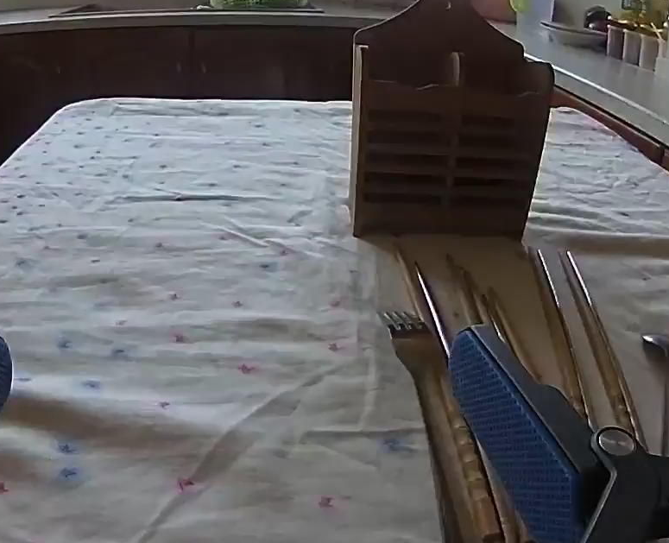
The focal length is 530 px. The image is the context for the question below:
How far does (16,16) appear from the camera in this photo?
131.4cm

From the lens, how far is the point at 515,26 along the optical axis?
1440 millimetres

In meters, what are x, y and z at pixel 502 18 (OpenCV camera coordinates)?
(0.592, -0.795, 1.564)

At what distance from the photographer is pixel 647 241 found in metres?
0.407

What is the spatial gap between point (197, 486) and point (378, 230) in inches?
9.70

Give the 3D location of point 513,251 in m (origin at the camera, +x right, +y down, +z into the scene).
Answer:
(0.137, -0.011, 0.392)

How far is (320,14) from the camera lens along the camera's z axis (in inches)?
52.35

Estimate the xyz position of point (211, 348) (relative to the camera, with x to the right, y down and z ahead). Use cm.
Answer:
(-6.4, 4.1, 27.5)

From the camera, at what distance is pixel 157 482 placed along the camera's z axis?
7.84 inches

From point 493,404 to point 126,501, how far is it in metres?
0.157

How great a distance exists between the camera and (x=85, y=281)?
0.308m

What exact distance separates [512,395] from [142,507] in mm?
159

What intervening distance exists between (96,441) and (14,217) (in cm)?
24.3

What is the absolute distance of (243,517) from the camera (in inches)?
7.54

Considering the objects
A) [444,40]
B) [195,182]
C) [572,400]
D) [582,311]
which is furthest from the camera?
[195,182]

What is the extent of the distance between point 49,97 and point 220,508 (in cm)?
145.6

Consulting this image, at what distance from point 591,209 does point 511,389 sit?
0.439 m

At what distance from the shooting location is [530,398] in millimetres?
88

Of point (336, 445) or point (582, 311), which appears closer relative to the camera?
point (336, 445)

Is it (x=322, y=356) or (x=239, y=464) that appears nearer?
(x=239, y=464)

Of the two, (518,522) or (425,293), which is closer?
(518,522)

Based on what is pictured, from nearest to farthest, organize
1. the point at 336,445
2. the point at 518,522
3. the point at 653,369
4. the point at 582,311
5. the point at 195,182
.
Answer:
1. the point at 518,522
2. the point at 336,445
3. the point at 653,369
4. the point at 582,311
5. the point at 195,182

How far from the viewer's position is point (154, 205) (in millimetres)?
404
